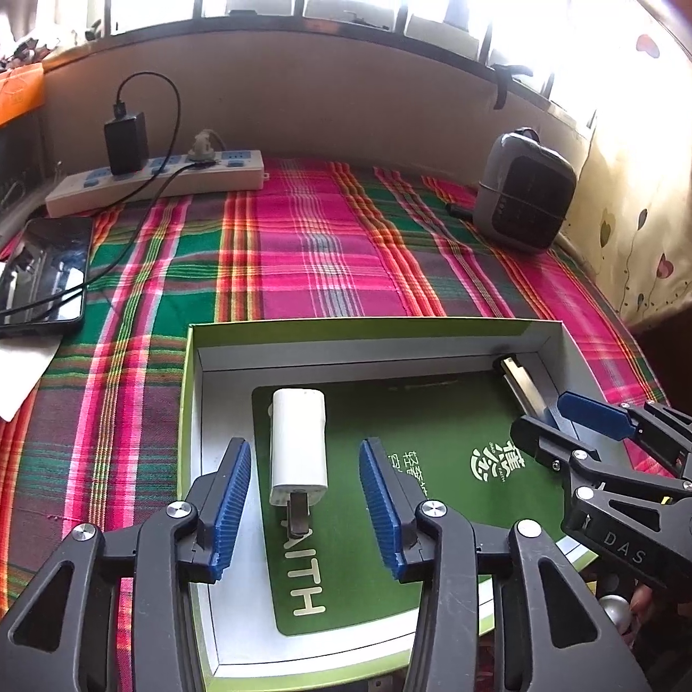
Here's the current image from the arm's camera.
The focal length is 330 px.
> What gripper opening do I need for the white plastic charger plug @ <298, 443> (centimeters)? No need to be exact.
2 centimeters
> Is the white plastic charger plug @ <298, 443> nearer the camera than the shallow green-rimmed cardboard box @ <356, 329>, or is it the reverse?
The white plastic charger plug
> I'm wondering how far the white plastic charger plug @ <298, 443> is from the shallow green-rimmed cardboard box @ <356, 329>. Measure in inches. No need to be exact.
3 inches
